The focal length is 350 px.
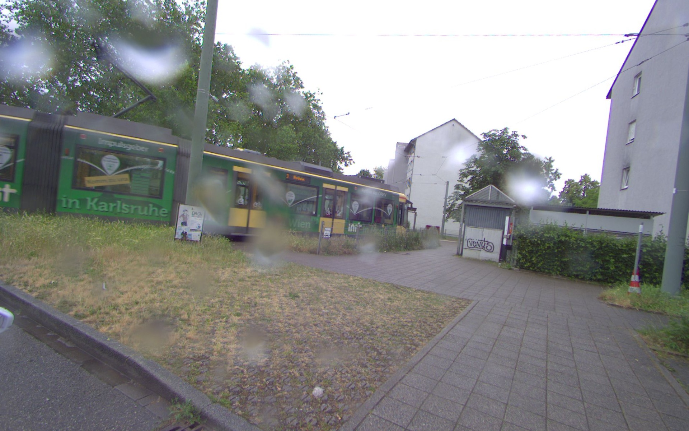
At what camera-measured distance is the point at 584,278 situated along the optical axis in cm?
1159

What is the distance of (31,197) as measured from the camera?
985cm

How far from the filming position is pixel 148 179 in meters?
11.1

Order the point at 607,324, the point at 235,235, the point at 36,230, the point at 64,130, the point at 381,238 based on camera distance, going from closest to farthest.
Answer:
1. the point at 607,324
2. the point at 36,230
3. the point at 64,130
4. the point at 235,235
5. the point at 381,238

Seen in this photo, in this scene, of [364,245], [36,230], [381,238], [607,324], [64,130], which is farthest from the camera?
[381,238]

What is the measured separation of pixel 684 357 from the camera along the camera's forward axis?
4943 millimetres

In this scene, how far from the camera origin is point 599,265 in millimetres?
11392

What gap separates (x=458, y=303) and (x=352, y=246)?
7.34m

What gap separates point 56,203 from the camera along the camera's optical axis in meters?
10.1

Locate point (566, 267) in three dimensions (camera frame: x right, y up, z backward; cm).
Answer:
(736, -136, -1182)

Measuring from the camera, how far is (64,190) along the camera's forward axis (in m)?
10.2

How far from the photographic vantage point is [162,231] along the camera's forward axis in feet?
32.0

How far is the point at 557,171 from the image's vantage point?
66.0m

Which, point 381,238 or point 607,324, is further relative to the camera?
point 381,238

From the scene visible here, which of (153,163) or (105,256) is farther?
(153,163)

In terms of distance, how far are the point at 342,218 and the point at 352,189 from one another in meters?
1.48

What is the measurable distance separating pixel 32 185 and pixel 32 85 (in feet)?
75.5

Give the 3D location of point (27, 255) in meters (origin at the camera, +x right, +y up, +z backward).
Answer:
(-5.53, -0.51, -6.15)

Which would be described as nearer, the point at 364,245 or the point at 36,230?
the point at 36,230

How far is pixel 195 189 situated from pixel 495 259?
484 inches

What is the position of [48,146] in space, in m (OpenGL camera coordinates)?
(-8.38, 2.14, -9.97)

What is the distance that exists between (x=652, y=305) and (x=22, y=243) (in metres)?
12.7

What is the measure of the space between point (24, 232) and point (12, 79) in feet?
83.8
